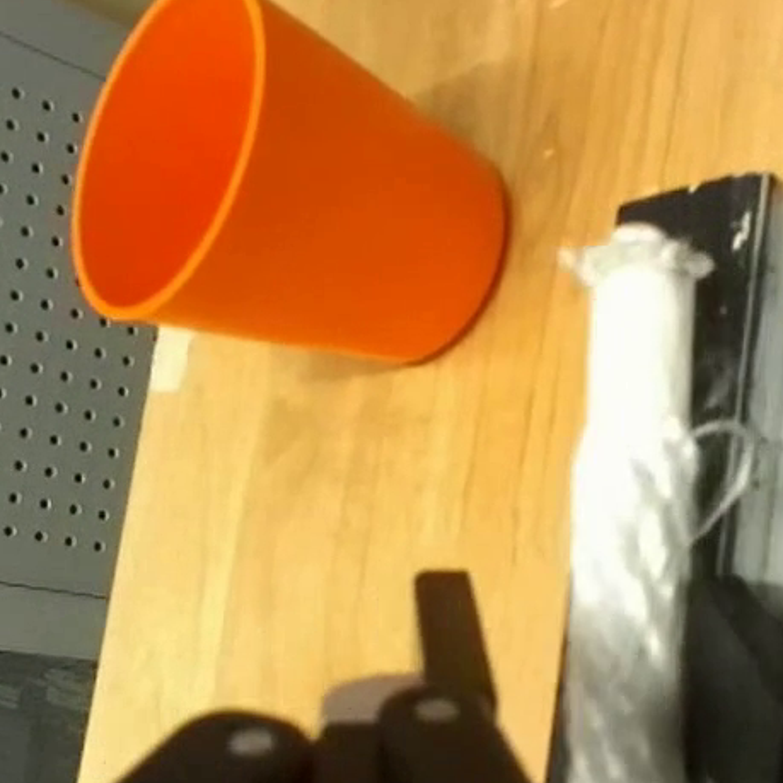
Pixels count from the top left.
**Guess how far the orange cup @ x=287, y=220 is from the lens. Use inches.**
about 10.1 inches

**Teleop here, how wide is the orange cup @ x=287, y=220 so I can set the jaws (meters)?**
about 0.066 meters

